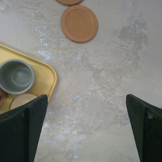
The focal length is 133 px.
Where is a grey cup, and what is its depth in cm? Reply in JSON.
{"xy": [15, 76], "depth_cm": 28.7}
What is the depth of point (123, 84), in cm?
35.5
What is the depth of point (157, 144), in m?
0.08
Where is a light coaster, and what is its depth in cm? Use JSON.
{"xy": [79, 23], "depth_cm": 32.0}
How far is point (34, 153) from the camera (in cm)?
11.4
